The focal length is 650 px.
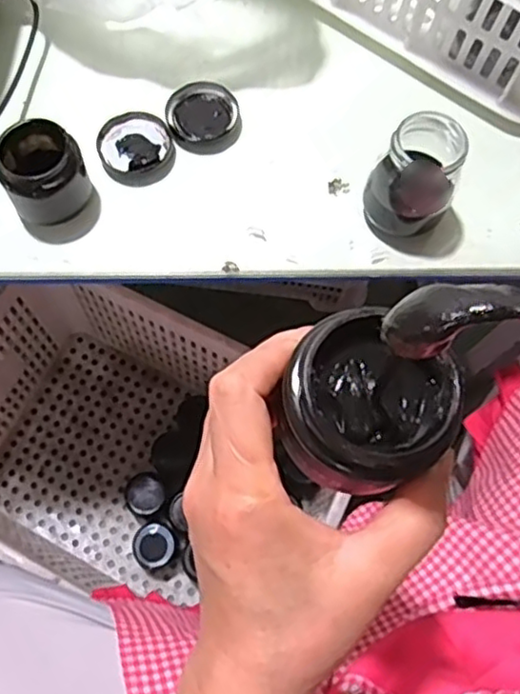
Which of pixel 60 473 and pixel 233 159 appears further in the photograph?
pixel 60 473

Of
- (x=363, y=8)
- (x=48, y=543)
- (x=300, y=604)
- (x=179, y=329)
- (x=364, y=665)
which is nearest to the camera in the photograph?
(x=300, y=604)

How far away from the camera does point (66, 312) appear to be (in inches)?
43.53

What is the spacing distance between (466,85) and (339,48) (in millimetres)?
129

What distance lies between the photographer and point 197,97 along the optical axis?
0.571 meters

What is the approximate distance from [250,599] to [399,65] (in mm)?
520

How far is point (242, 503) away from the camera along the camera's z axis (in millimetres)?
233

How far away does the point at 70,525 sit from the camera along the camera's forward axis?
3.384ft

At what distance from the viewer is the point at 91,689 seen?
538 mm

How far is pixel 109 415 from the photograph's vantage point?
109.5 centimetres

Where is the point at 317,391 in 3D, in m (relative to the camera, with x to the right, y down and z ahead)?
(0.022, 0.017, 0.253)

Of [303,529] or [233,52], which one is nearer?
[303,529]

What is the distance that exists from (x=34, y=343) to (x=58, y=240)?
1.701 ft

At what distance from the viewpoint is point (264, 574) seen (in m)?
0.237

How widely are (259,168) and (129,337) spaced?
61.6cm

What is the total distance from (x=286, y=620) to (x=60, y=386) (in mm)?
940

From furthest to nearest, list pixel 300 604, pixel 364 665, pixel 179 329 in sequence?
pixel 179 329, pixel 364 665, pixel 300 604

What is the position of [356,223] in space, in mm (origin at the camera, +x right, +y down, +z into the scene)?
(81, -105, 545)

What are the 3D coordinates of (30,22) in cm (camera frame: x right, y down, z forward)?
(-22.4, -31.7, 59.9)

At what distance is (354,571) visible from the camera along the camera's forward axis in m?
0.245

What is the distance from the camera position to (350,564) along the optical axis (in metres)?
0.245

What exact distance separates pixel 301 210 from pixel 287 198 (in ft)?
0.056

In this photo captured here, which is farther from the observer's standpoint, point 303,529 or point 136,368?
point 136,368
